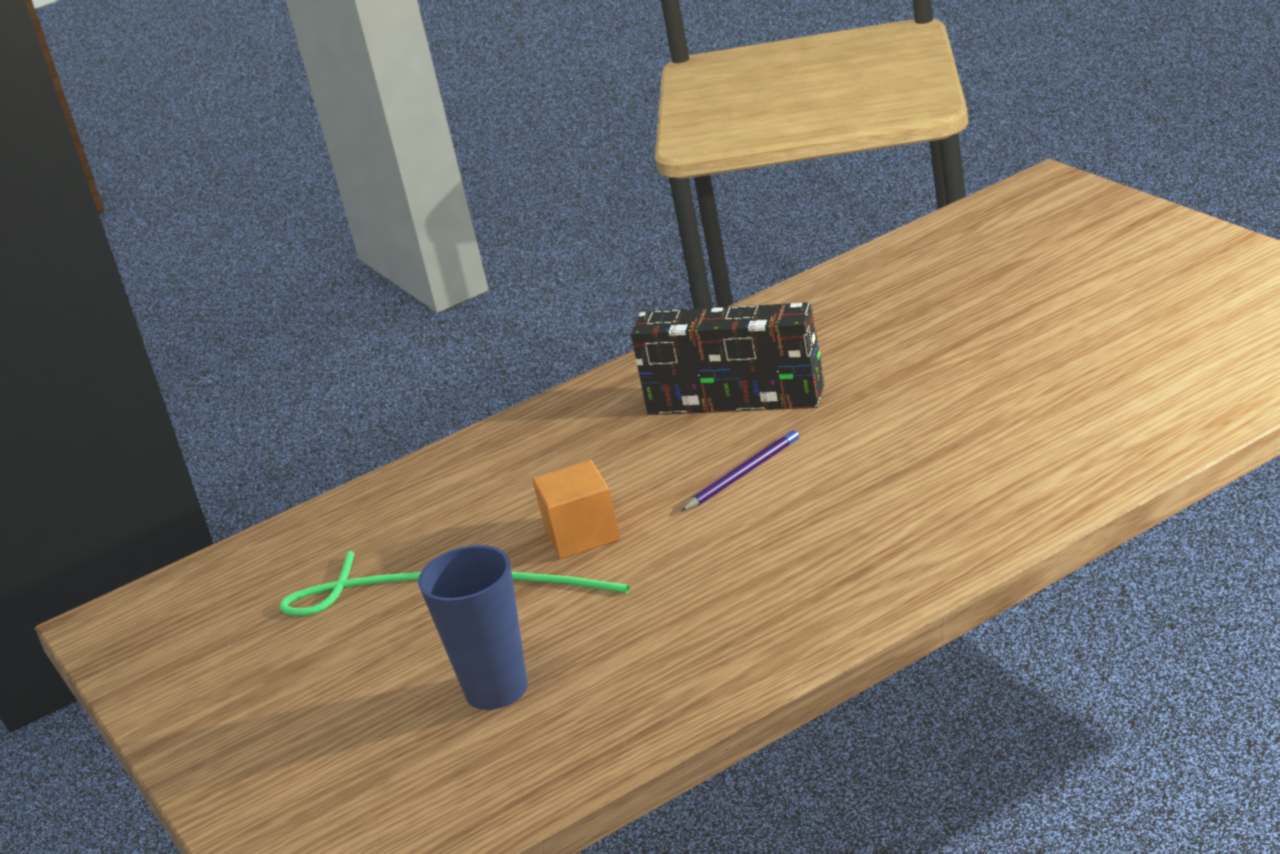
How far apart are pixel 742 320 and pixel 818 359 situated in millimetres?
83

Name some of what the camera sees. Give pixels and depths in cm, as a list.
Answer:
- cup [477, 622]: 148.8 cm

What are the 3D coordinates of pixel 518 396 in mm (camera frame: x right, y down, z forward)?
(-197, -50, 3292)

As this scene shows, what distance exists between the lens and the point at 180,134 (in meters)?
4.677

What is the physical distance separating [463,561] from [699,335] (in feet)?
1.273

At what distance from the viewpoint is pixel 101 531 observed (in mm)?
2700

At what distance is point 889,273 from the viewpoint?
2.037 meters

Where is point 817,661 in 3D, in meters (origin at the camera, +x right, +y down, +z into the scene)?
(0.133, 0.175, 1.516)

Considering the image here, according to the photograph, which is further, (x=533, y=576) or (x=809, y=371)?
(x=809, y=371)

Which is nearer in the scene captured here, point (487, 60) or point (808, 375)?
point (808, 375)

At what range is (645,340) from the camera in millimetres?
1837

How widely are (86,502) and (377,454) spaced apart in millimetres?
626

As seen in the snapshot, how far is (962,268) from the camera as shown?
2.017 m

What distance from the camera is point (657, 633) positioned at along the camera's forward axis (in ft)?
5.195

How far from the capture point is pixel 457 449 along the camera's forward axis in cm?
189.1

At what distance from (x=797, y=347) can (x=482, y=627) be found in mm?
460

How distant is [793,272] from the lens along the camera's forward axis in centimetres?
349.4

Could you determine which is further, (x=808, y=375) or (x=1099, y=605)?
(x=1099, y=605)
